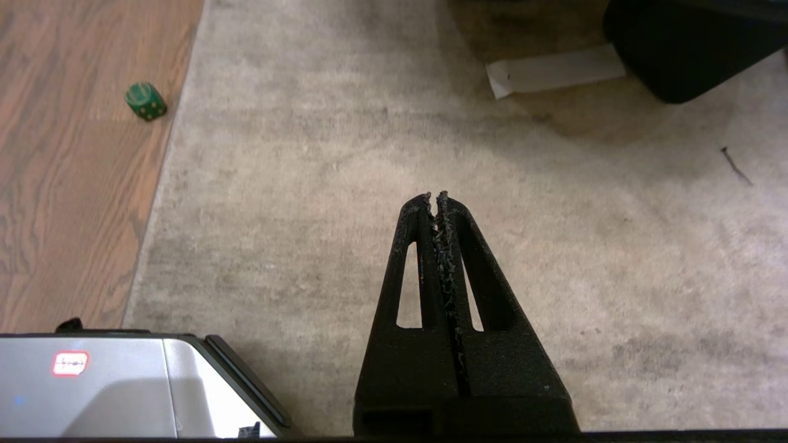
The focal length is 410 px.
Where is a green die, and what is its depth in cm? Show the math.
Location: (144, 101)
Opposite edges: (133, 111), (158, 91)
Apparent size = √((158 − 133)² + (111 − 91)²) = 32 px
True size ≈ 5.7 cm
Depth = focal length × true size / apparent size = 410 × 5.7 / 32 = 73.0 cm
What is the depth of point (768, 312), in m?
0.658
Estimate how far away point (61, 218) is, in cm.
69.8
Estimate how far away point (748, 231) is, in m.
0.705
